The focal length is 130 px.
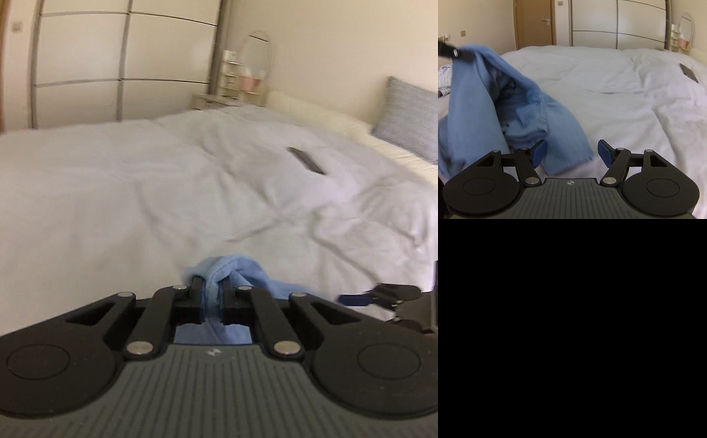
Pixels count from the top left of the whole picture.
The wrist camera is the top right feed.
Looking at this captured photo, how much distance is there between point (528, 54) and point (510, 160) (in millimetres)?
892

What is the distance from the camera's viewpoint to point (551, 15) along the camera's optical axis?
1.979 metres

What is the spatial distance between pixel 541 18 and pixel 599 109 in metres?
2.576

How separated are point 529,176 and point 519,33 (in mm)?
3026

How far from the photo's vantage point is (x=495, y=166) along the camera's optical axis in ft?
0.219

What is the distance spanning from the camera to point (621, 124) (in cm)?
27.0

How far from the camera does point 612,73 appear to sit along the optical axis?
0.581 m

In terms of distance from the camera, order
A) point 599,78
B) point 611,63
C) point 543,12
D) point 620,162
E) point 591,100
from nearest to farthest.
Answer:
point 620,162, point 591,100, point 599,78, point 611,63, point 543,12

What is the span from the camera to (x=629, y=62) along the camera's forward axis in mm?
752

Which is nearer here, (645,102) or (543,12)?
(645,102)

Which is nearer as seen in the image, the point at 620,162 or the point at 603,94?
the point at 620,162

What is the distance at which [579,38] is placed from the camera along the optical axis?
2163mm

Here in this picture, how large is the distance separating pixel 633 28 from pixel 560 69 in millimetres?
1968

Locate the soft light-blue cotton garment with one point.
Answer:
(485, 106)

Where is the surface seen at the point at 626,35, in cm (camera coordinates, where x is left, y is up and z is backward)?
(-94.2, 129.1, -185.3)

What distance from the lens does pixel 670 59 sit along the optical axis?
59.3 centimetres

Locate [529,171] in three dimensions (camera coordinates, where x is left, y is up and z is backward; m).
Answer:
(0.025, -0.035, -0.066)

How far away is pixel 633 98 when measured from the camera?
383mm
